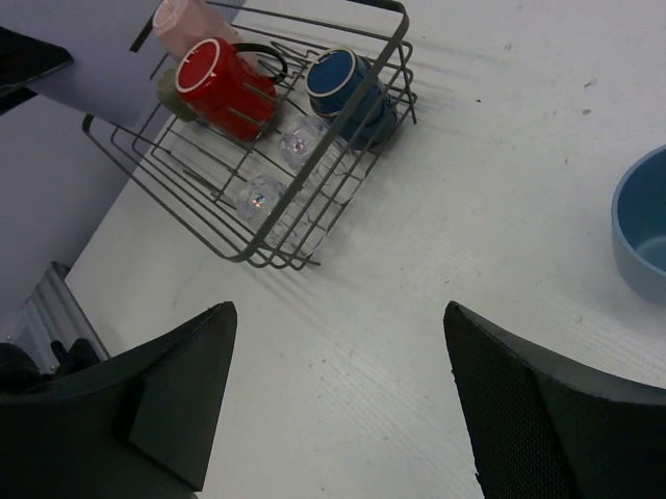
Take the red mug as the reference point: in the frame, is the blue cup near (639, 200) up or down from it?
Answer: down
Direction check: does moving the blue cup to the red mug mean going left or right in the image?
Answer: left
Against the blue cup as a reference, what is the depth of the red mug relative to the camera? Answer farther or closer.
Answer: farther
